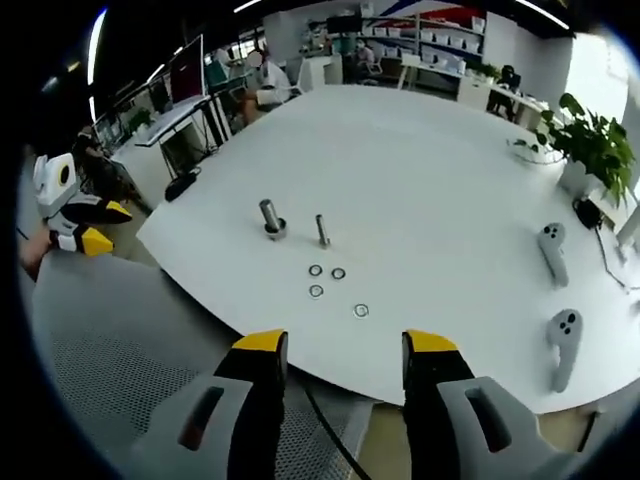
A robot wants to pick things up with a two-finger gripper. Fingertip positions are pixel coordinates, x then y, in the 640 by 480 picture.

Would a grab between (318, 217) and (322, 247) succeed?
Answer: Yes

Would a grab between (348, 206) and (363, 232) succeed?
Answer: No

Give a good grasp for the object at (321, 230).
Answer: [[310, 241], [332, 221]]

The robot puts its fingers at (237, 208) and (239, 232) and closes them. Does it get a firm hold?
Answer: No

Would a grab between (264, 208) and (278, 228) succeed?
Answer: Yes

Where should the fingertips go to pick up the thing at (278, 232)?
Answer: [[251, 225], [291, 210]]

